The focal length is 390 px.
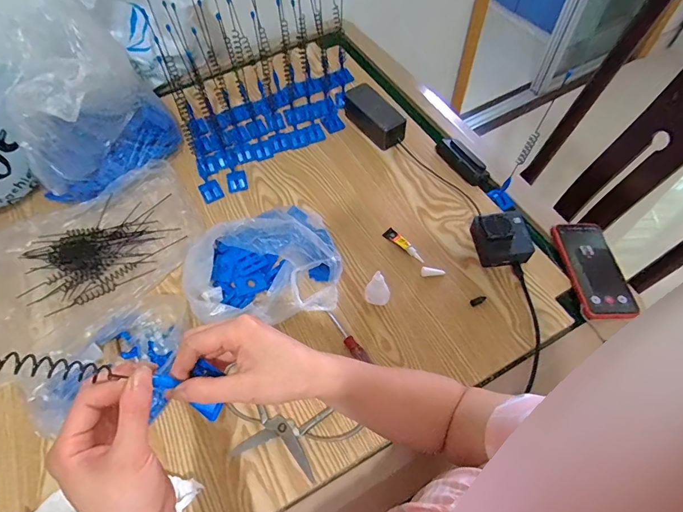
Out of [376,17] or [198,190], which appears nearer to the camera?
[198,190]

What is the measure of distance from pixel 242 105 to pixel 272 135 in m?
0.08

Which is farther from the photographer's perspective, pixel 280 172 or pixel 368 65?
pixel 368 65

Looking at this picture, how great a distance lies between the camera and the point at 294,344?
11.95 inches

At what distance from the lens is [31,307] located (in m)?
0.59

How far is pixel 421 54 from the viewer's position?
1.51m

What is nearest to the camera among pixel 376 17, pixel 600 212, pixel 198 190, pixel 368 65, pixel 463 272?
pixel 463 272

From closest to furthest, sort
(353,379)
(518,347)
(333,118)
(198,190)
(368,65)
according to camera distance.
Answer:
(353,379) → (518,347) → (198,190) → (333,118) → (368,65)

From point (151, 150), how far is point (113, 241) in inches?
7.12

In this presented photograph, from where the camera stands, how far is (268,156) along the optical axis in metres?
0.74

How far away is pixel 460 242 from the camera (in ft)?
2.06

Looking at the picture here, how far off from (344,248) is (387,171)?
0.18 metres

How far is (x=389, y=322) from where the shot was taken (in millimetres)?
560

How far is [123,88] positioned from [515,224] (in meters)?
0.68

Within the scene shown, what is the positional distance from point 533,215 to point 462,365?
301 millimetres

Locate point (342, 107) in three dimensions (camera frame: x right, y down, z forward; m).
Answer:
(0.002, -0.291, 0.791)

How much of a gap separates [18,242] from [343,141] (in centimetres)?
58.2

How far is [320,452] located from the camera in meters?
0.47

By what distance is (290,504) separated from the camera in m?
0.44

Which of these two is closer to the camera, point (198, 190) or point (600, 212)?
point (198, 190)

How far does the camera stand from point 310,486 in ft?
1.49

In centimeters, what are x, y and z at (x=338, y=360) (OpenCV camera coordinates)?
(-0.2, 8.8, 32.2)

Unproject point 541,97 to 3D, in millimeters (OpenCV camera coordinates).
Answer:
(1058, -834, 2119)
